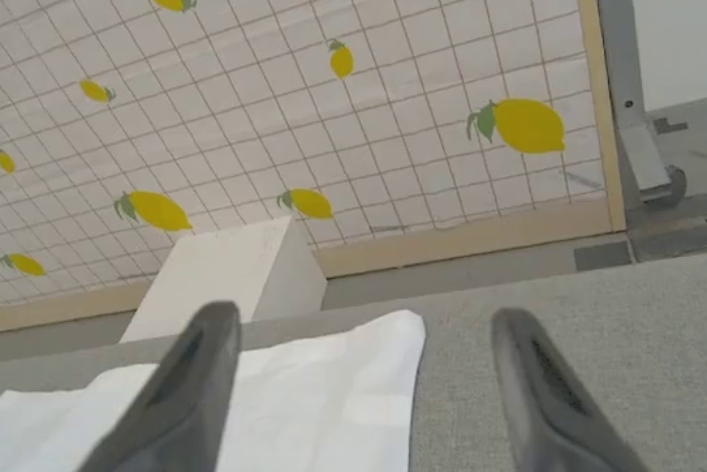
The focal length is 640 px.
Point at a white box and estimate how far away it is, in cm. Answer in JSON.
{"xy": [249, 265], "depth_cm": 96.1}
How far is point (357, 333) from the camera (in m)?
0.415
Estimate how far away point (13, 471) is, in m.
0.422
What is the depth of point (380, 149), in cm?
91.0
